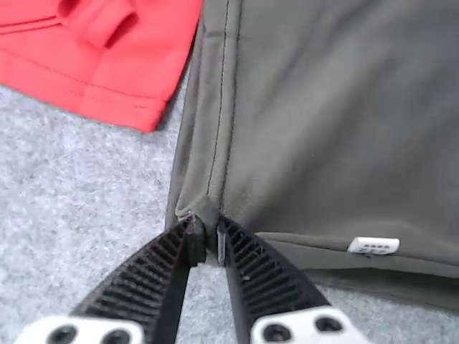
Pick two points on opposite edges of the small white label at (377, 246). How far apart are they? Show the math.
True size ≈ 2.2 cm
Opposite edges: (349, 245), (399, 247)
Size in the image = √((399 - 349)² + (247 - 245)²) = 50 px
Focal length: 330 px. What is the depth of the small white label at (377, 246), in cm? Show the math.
Distance = focal length × true size / size in the image = 330 × 2.2 / 50 = 14.5 cm
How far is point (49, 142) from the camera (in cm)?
17.7
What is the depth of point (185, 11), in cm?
16.7
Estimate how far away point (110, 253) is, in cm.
17.3
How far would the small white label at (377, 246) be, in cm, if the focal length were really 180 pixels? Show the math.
Distance = focal length × true size / size in the image = 180 × 2.2 / 50 = 7.9 cm
